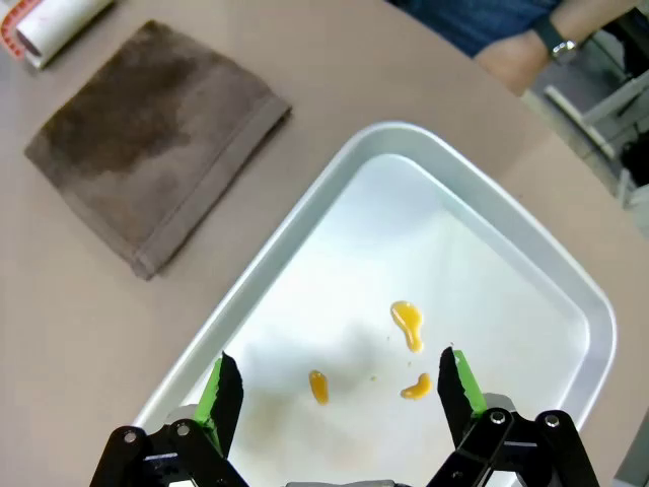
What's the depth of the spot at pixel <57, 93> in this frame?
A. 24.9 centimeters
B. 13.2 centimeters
A.

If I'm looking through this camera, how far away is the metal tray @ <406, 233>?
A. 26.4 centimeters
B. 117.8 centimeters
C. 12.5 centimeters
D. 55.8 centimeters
A.

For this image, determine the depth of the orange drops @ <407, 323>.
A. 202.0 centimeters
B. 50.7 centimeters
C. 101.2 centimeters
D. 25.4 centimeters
D.

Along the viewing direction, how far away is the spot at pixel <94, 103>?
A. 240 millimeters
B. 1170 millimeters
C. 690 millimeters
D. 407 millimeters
A.

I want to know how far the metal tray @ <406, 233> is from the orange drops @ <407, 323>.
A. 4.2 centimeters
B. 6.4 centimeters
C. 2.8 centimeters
B.

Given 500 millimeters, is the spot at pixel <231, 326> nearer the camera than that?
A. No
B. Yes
B.

